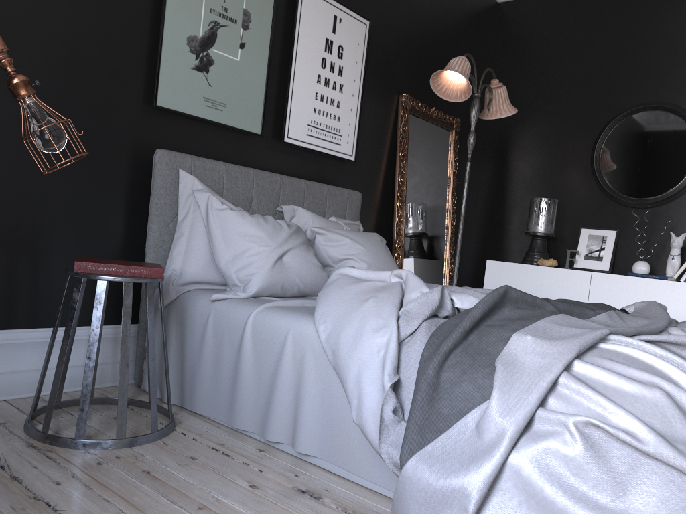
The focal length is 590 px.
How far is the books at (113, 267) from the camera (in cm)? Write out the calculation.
Endpoints: (74, 264), (163, 272)
Real size ≈ 39.2 cm
Apparent size = √((163 - 74)² + (272 - 264)²) = 89 px
Depth = focal length · real size / apparent size = 590 · 39.2 / 89 = 259.9 cm
